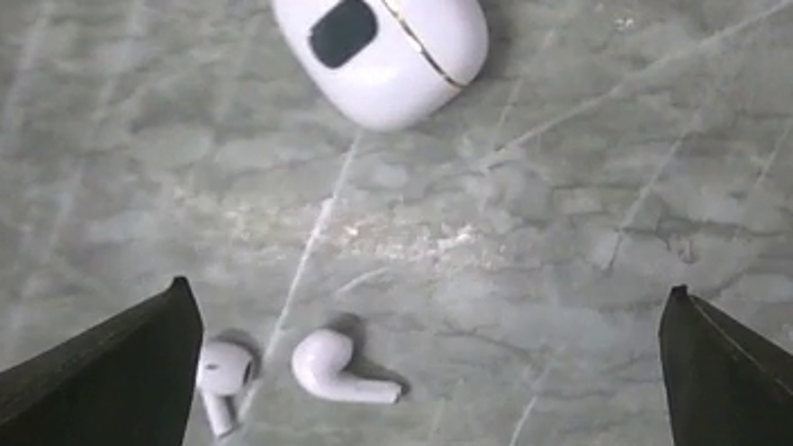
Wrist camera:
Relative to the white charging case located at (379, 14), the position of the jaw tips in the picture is lower.
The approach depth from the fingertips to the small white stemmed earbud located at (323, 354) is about 44 mm.
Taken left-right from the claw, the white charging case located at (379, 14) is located 14 mm left.
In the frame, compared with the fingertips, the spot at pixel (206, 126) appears higher.
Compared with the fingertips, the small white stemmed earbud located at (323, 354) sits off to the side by 33 mm left.
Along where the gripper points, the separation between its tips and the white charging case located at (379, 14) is 86 mm.
